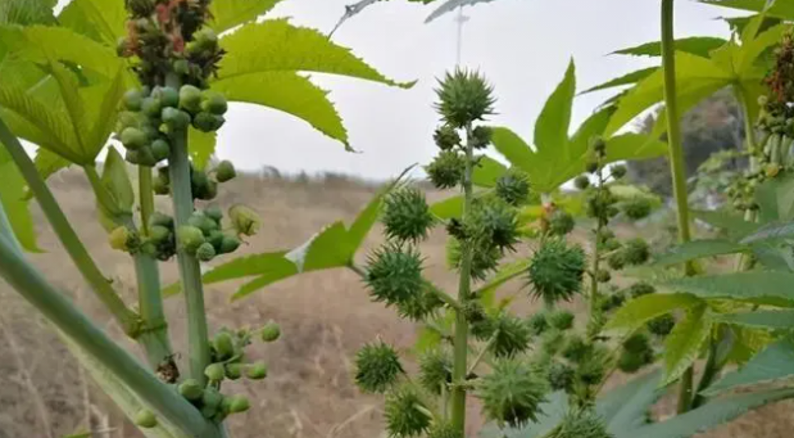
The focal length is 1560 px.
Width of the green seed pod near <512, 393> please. About 2.4 cm across.
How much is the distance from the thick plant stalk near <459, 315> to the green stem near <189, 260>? About 12.5 cm.
